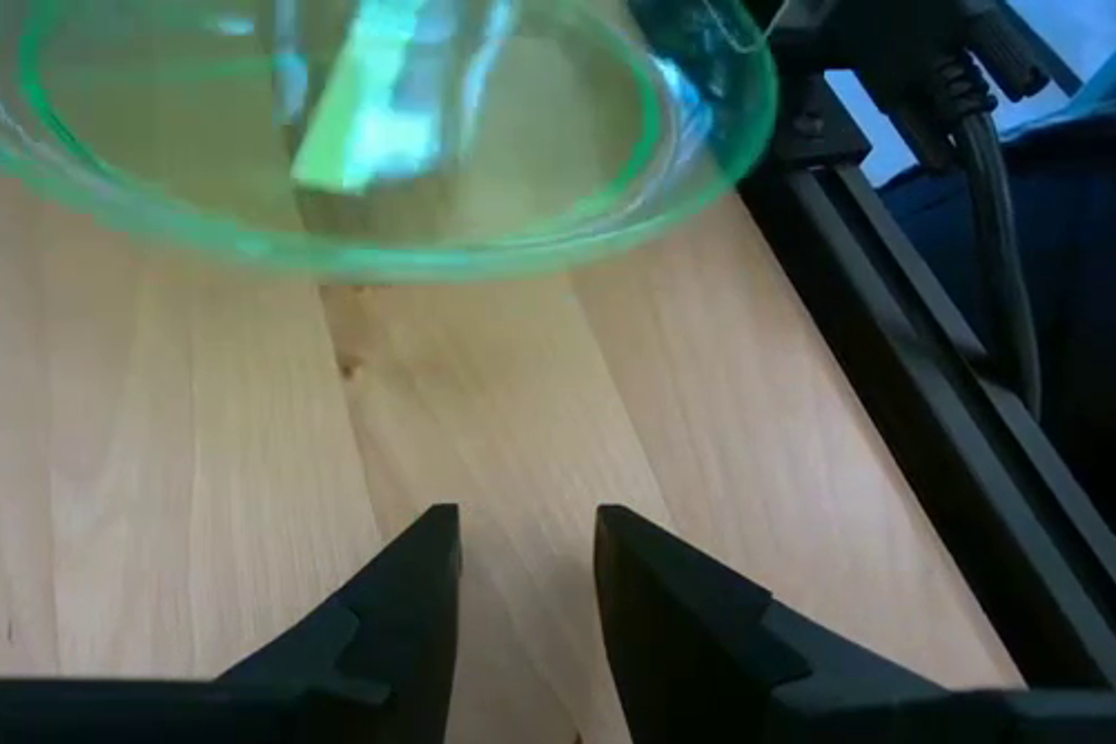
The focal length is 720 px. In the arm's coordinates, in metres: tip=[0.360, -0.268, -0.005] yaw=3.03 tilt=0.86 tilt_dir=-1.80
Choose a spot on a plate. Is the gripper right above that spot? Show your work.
Plate: at (315, 134)
Spot straight below the gripper: (518, 540)
Gap right in the picture ≈ -0.038 m
Gap up in the picture ≈ 0.080 m
Picture right, in the arm's axes = (cos(yaw), sin(yaw)) = (cos(3.03), sin(3.03)) = (-0.994, 0.111)
Picture up, in the arm's axes = (-sin(yaw), cos(yaw)) = (-0.111, -0.994)
Move = gap right × picture right + gap up × picture up = -0.038 × (-0.994, 0.111) + 0.080 × (-0.111, -0.994) = (0.029, -0.084) m
Target = tip + move = (0.360, -0.268) + (0.029, -0.084) = (0.389, -0.352) m
Distance to move = √(0.029² + (-0.084)²) = 0.089 m
Lined up (within 0.02 m)? 0.089 ≥ 0.02, so no
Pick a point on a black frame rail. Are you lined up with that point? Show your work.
Black frame rail: at (943, 402)
Spot straight below the gripper: (518, 540)
Gap right in the picture ≈ 0.078 m
Gap up in the picture ≈ 0.027 m
Picture right, in the arm's axes = (cos(yaw), sin(yaw)) = (cos(3.03), sin(3.03)) = (-0.994, 0.111)
Picture up, in the arm's axes = (-sin(yaw), cos(yaw)) = (-0.111, -0.994)
Move = gap right × picture right + gap up × picture up = 0.078 × (-0.994, 0.111) + 0.027 × (-0.111, -0.994) = (-0.081, -0.018) m
Target = tip + move = (0.360, -0.268) + (-0.081, -0.018) = (0.279, -0.286) m
Distance to move = √((-0.081)² + (-0.018)²) = 0.083 m
Lined up (within 0.02 m)? 0.083 ≥ 0.02, so no
